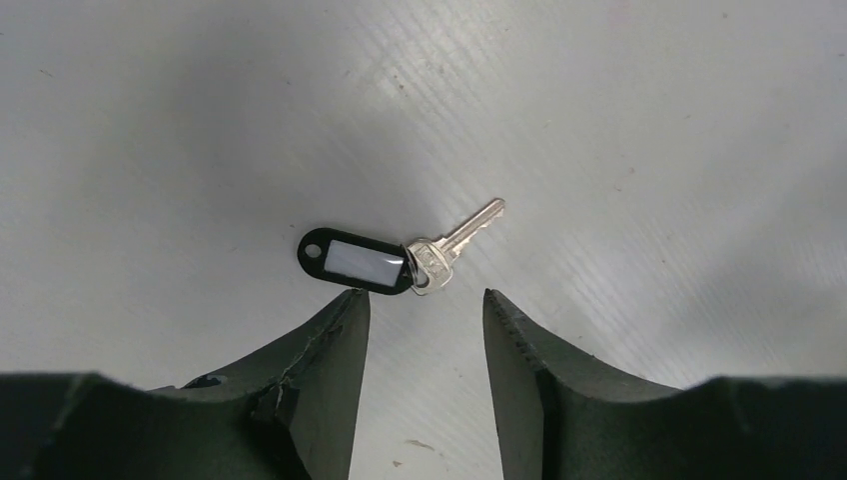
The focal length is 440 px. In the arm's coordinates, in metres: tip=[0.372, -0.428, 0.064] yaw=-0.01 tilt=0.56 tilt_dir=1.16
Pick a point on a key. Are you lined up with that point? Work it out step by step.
Key: at (440, 253)
Where the gripper would land: (406, 259)
Gap right in the picture ≈ 0.015 m
Gap up in the picture ≈ 0.001 m
Picture right, in the arm's axes = (cos(yaw), sin(yaw)) = (cos(-0.01), sin(-0.01)) = (1.000, -0.010)
Picture up, in the arm's axes = (-sin(yaw), cos(yaw)) = (0.010, 1.000)
Move = gap right × picture right + gap up × picture up = 0.015 × (1.000, -0.010) + 0.001 × (0.010, 1.000) = (0.015, 0.001) m
Goal = tip + move = (0.372, -0.428) + (0.015, 0.001) = (0.387, -0.427) m
Length of the move = √(0.015² + 0.001²) = 0.015 m
Lined up (within 0.02 m)? 0.015 < 0.02, so yes
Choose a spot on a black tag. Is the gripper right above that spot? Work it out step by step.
Black tag: at (355, 262)
Where the gripper would land: (406, 259)
Gap right in the picture ≈ -0.021 m
Gap up in the picture ≈ 0.001 m
Picture right, in the arm's axes = (cos(yaw), sin(yaw)) = (cos(-0.01), sin(-0.01)) = (1.000, -0.010)
Picture up, in the arm's axes = (-sin(yaw), cos(yaw)) = (0.010, 1.000)
Move = gap right × picture right + gap up × picture up = -0.021 × (1.000, -0.010) + 0.001 × (0.010, 1.000) = (-0.021, 0.001) m
Goal = tip + move = (0.372, -0.428) + (-0.021, 0.001) = (0.351, -0.427) m
Length of the move = √((-0.021)² + 0.001²) = 0.021 m
Lined up (within 0.02 m)? 0.021 ≥ 0.02, so no
